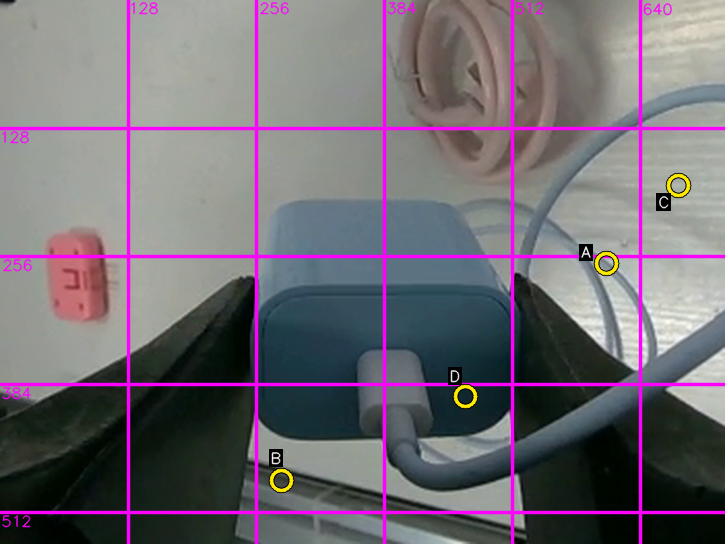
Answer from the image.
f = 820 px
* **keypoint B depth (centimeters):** 51
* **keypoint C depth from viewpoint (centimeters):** 32
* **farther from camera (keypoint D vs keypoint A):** keypoint A
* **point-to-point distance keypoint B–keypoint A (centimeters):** 26
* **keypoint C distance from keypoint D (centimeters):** 22
